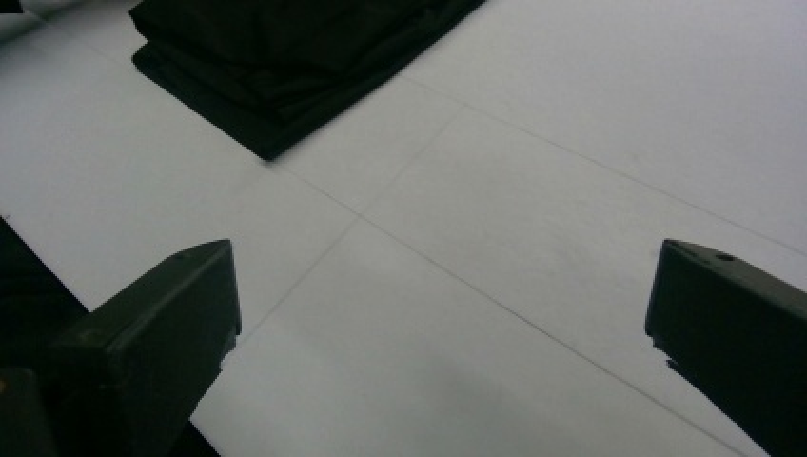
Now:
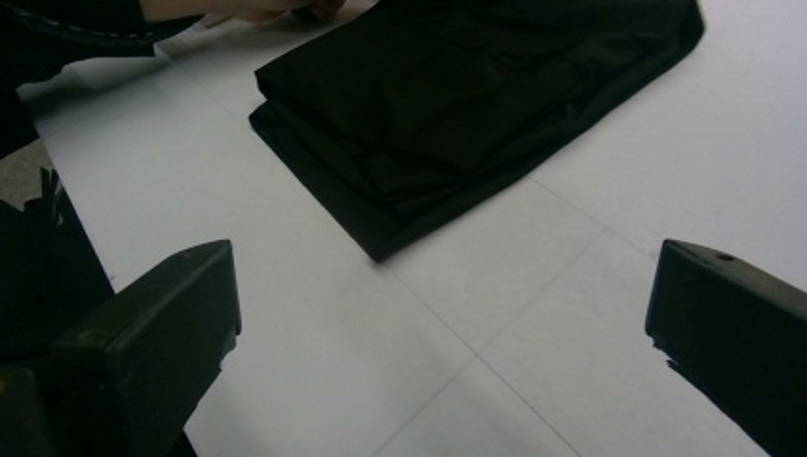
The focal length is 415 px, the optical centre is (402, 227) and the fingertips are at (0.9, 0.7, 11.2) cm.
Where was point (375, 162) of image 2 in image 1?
[257, 78]
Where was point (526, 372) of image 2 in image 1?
[402, 221]
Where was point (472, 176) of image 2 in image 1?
[346, 77]
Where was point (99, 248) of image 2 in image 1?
out of view
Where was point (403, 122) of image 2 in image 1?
[280, 41]
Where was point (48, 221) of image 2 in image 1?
out of view
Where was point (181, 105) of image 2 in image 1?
[61, 60]
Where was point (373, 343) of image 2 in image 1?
[269, 223]
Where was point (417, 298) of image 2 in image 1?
[306, 182]
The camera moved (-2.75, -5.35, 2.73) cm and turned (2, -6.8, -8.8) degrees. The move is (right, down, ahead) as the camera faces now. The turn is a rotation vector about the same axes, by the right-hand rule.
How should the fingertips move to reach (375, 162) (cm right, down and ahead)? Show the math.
Match in image 1: (257, 78)
Lens distortion: small
Without the rotation = (257, 78) rotated by (-2, 6.8, 8.8) degrees = (334, 82)
Shift in y = 82 - 162 = -80 px
Pixels from centre = 82 - 227 = -145 px
Depth = (focal length * move down - pixels from centre * move ahead) / shift = (415 * (-5.35) - (-145) * 2.73) / (-80) = (-2220.25 - (-395.85)) / (-80) = -1824.4 / (-80) = 22.8 cm
Right of the camera = (x - centre x) * depth / focal length = (375 - 402) * 22.8 / 415 = -1.5 cm
Down from the camera = (y - centre y) * depth / focal length = (162 - 227) * 22.8 / 415 = -3.6 cm
From the fingertips = (right, down, depth) - fingertips = (-1.5, -3.6, 22.8) - (0.9, 0.7, 11.2) = (-2.4, -4.3, 11.6) cm
Between the fingers? no
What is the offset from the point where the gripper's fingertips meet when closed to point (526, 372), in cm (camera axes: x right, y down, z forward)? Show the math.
Match in image 1: (402, 221)
Lens distortion: small
Without the rotation = (402, 221) rotated by (-2, 6.8, 8.8) degrees = (451, 239)
Shift in y = 239 - 372 = -133 px
Pixels from centre = 239 - 227 = 12 px
Depth = (focal length * move down - pixels from centre * move ahead) / shift = (415 * (-5.35) - 12 * 2.73) / (-133) = (-2220.25 - 32.76) / (-133) = -2253.01 / (-133) = 16.9 cm
Right of the camera = (x - centre x) * depth / focal length = (526 - 402) * 16.9 / 415 = 5.0 cm
Down from the camera = (y - centre y) * depth / focal length = (372 - 227) * 16.9 / 415 = 5.9 cm
From the fingertips = (right, down, depth) - fingertips = (5.0, 5.9, 16.9) - (0.9, 0.7, 11.2) = (4.1, 5.2, 5.7) cm
Between the fingers? no
